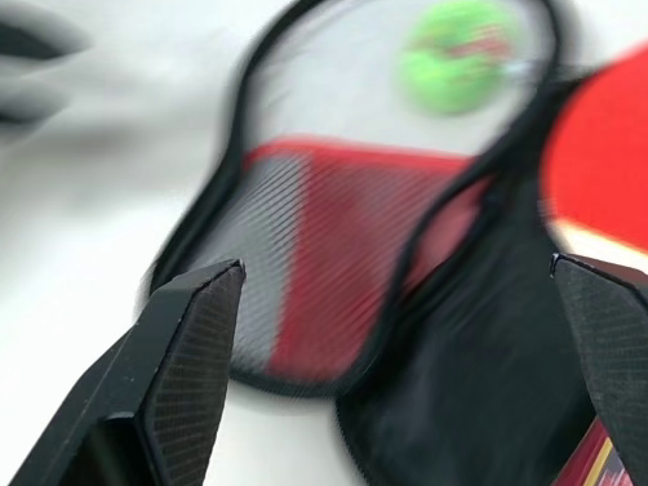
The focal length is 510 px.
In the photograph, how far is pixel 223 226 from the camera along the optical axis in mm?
246

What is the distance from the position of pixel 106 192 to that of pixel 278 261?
118 millimetres

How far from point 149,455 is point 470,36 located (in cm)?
26.5

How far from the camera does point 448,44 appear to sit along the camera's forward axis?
0.268 metres

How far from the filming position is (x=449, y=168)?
231mm

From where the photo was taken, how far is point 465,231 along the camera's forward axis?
0.210 metres

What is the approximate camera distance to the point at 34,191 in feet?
0.976

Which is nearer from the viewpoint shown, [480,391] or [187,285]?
[187,285]

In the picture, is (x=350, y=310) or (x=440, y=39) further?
(x=440, y=39)

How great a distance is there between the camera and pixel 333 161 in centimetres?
25.0

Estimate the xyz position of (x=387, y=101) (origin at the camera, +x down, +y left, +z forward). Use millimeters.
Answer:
(-74, -34, 264)

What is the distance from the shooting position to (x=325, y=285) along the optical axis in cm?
21.5

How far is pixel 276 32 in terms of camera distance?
313mm

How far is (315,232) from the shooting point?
23.1 centimetres

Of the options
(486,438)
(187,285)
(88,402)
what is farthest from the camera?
(486,438)

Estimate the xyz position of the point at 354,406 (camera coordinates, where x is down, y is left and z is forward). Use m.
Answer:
(0.060, -0.011, 0.187)

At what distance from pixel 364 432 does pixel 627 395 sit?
11.8 cm

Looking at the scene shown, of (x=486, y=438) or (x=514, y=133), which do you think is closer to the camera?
(x=486, y=438)

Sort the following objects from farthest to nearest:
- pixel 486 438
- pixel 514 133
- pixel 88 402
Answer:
pixel 514 133 > pixel 486 438 > pixel 88 402

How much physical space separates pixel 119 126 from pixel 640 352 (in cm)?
30.0

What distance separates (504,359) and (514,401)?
15 millimetres

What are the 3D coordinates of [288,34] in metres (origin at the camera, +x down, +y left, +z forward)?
(-0.129, 0.022, 0.311)
